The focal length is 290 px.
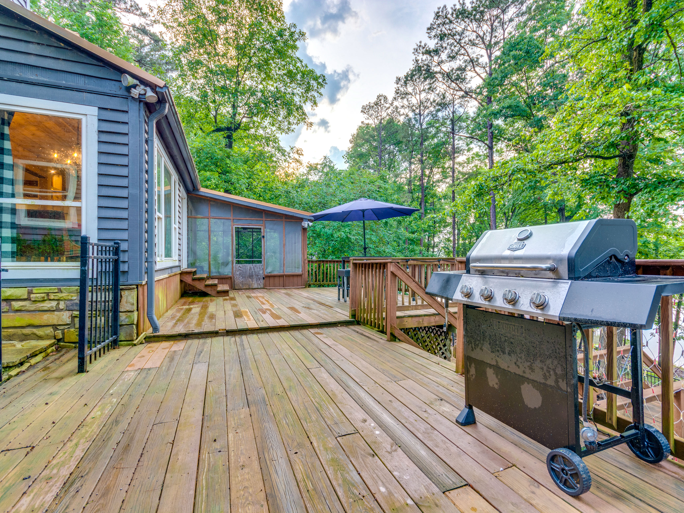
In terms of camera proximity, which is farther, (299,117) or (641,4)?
(299,117)

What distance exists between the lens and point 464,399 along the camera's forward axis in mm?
2083

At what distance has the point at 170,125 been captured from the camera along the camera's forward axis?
169 inches

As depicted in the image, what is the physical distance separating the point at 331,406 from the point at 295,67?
15960mm

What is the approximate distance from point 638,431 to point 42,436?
3.11 m

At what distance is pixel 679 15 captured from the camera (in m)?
5.49

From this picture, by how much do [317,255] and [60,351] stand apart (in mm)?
9097

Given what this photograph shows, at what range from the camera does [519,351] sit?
1.42 metres

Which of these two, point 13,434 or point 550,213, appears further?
point 550,213

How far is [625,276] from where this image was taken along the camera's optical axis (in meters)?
1.27

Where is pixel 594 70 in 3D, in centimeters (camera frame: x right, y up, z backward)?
(594, 437, -667)

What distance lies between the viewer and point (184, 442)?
5.37ft

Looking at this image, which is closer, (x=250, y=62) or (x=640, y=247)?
(x=640, y=247)

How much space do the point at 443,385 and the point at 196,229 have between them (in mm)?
7909

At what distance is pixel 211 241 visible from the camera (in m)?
8.48

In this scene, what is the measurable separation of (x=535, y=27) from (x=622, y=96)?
7341 mm

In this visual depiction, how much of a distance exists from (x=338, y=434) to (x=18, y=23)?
5.02 m

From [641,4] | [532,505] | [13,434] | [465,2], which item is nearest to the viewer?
[532,505]

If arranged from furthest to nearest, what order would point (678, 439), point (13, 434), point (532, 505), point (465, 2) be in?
point (465, 2) > point (13, 434) > point (678, 439) > point (532, 505)

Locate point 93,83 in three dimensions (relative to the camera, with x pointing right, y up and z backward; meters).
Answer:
(-2.75, 1.93, -3.39)

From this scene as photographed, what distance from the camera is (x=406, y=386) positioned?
92.5 inches

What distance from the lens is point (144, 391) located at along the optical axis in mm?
2288

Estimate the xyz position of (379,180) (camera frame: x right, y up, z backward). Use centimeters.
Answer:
(191, 373, -1440)
